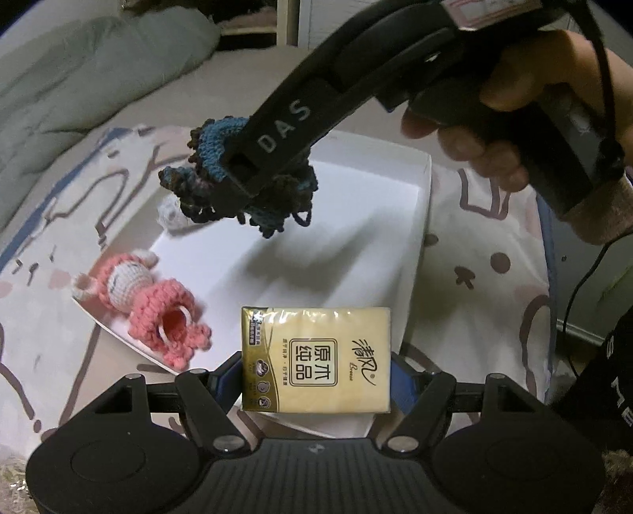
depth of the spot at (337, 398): 12.7 cm.
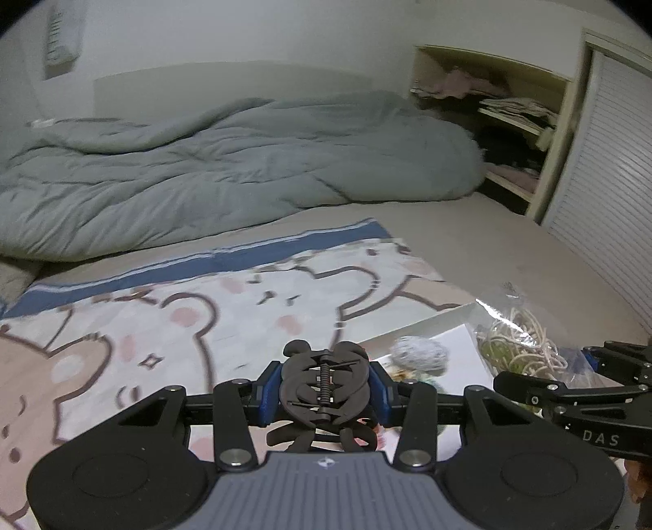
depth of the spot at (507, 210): 100.2 cm.
